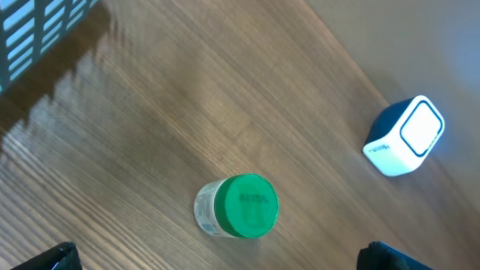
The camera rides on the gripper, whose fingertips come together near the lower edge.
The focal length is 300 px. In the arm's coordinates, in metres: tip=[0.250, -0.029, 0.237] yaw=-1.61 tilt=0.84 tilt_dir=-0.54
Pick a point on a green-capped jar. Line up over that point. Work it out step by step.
Green-capped jar: at (237, 203)
Where the gripper would land: (108, 238)
Gap right in the picture ~ 0.107 m
Gap up in the picture ~ 0.036 m
Picture right, in the arm's axes = (cos(yaw), sin(yaw)) = (cos(-1.61), sin(-1.61)) = (-0.039, -0.999)
Picture up, in the arm's axes = (-sin(yaw), cos(yaw)) = (0.999, -0.039)
Move = gap right * picture right + gap up * picture up = 0.107 * (-0.039, -0.999) + 0.036 * (0.999, -0.039) = (0.032, -0.108) m
Goal = tip + move = (0.250, -0.029) + (0.032, -0.108) = (0.282, -0.137) m
Length of the move = sqrt(0.032**2 + (-0.108)**2) = 0.113 m
Lined up before moving (within 0.02 m)? 0.113 >= 0.02, so no
